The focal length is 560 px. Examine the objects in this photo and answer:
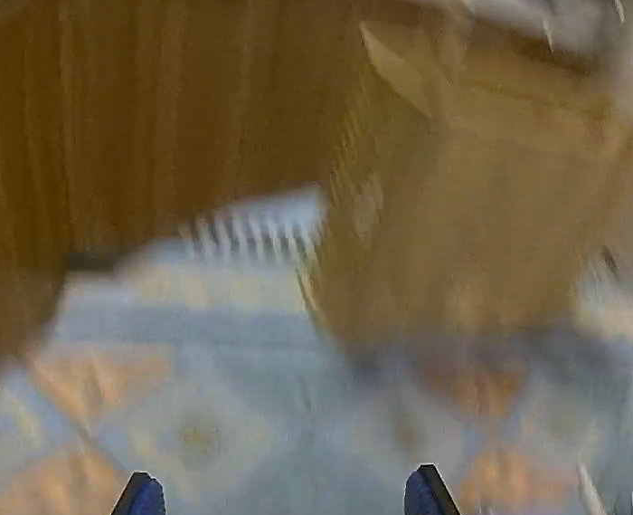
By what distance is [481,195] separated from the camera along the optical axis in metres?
0.24

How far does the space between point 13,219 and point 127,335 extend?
726mm

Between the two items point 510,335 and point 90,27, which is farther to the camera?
point 90,27

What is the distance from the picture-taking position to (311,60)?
1.01 metres

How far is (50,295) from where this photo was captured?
1124 millimetres

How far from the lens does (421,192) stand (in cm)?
23.5

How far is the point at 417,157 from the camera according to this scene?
0.22 m

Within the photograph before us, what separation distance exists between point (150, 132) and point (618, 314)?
0.94m

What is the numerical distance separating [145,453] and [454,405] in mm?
162

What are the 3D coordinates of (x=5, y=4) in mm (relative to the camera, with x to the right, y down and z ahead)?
(-434, -385, 657)

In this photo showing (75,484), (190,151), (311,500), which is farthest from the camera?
(190,151)

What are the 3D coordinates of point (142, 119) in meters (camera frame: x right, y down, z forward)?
(-0.342, -0.284, 1.060)

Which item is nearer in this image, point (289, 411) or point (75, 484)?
point (75, 484)

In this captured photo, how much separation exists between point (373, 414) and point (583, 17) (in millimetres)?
986

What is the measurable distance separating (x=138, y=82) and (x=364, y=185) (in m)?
0.89

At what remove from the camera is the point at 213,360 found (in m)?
0.27

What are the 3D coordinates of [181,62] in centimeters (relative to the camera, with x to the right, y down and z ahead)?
(-24.7, -37.4, 98.9)

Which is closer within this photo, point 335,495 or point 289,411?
point 335,495

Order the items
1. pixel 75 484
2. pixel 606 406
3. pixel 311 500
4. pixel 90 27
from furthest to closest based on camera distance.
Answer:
pixel 90 27 → pixel 606 406 → pixel 311 500 → pixel 75 484

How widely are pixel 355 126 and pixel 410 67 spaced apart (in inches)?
1.91

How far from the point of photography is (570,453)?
27.9 centimetres

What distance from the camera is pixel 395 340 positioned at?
30.2cm

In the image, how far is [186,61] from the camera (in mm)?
987
